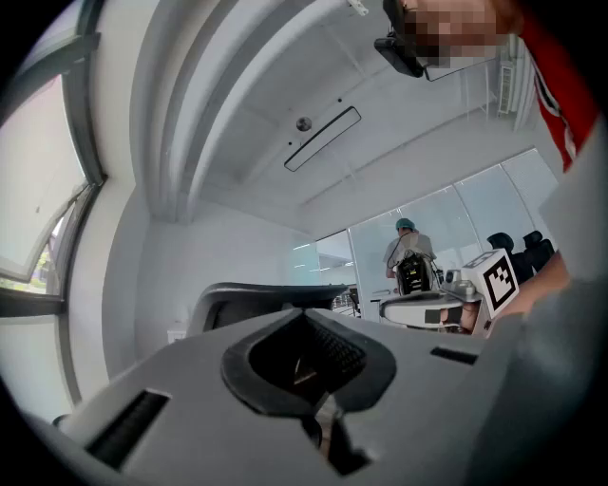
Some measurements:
The spot at pixel (402, 196) is how far from the camera? In m, please. Return JSON. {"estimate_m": 2.3}
Which sits in front relative to the camera, the spot at pixel (348, 212) or the spot at pixel (203, 281)? Return JSON. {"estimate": "spot at pixel (203, 281)"}
Is it the spot at pixel (388, 282) or the spot at pixel (281, 168) that's closer to the camera? Return JSON. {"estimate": "spot at pixel (388, 282)"}
Relative to the camera, is the spot at pixel (325, 209) farther off than the spot at pixel (364, 192)? Return JSON. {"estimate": true}
What is the distance between the spot at pixel (325, 209) and the spot at pixel (364, 192), measured point to point? In m, please. Return JSON. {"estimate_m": 1.0}
How much is the distance from the spot at pixel (203, 281) to the spot at pixel (402, 196)? In m, please. Return JSON. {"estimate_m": 3.6}
